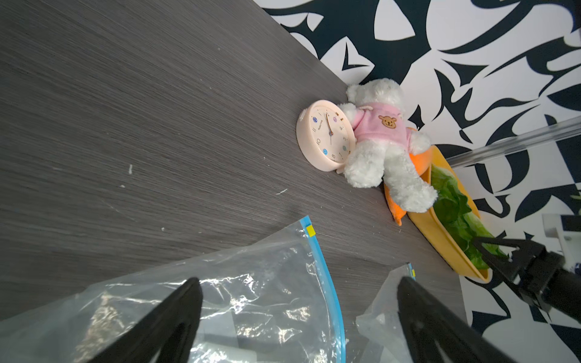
Relative to the gripper's fingertips, the bag near (271, 310) is positioned 3.2 cm to the left, 17.5 cm down and 9.5 cm forward.
